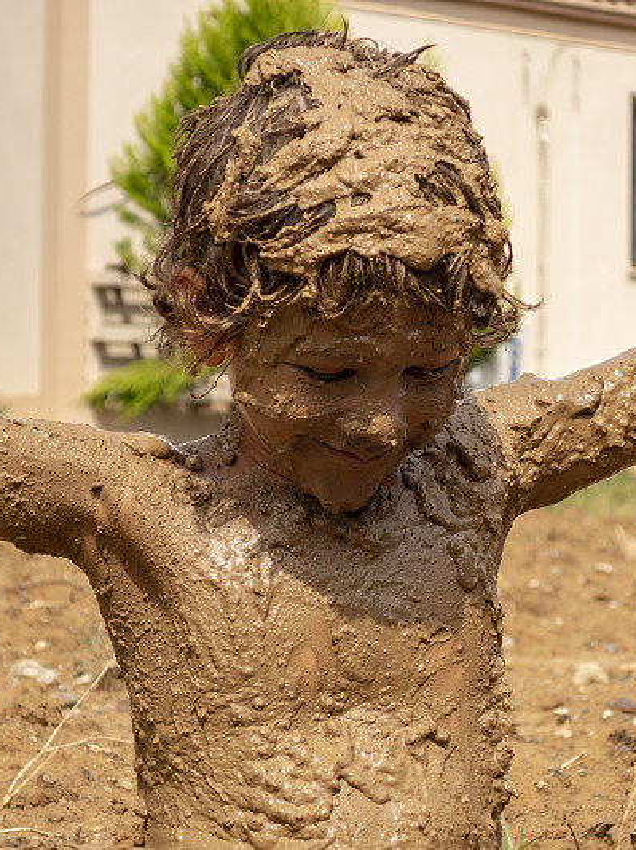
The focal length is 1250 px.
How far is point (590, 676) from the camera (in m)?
5.205
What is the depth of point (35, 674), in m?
4.582
